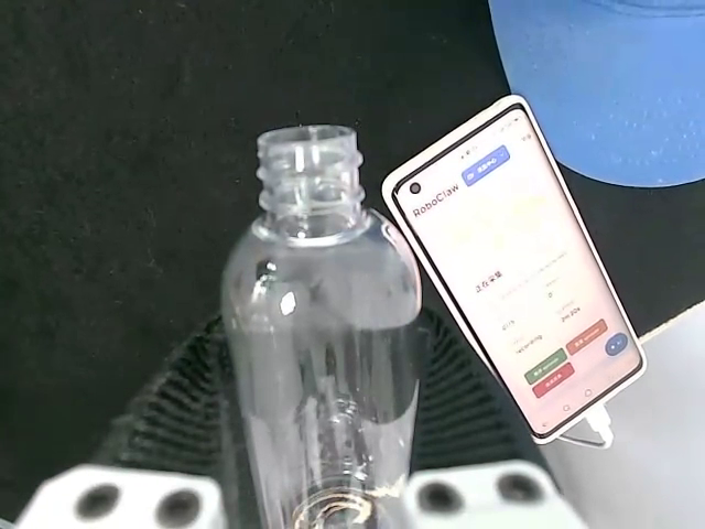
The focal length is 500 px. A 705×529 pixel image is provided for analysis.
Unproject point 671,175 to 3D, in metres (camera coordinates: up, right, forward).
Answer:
(0.037, 0.142, 0.219)

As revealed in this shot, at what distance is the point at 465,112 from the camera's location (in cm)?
21.8

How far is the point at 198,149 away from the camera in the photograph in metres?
0.200

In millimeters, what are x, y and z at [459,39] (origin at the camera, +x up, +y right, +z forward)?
(93, 48, 211)

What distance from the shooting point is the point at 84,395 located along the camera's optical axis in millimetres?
210

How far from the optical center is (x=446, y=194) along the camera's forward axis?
0.220 metres

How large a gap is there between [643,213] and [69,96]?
259mm

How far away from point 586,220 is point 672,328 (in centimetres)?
10.2

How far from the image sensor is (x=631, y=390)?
0.957 ft

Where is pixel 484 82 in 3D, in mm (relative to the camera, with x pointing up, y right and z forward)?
(77, 60, 217)

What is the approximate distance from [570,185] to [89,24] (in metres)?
0.212

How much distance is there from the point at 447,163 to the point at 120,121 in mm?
134

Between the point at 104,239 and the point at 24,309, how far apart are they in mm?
42

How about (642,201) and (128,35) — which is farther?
(642,201)

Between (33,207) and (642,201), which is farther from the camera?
(642,201)

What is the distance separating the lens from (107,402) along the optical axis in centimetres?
21.2

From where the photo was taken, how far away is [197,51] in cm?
19.3

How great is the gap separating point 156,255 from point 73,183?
4.1cm

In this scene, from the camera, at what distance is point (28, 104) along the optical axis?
0.609 ft

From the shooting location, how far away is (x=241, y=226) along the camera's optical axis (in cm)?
21.0
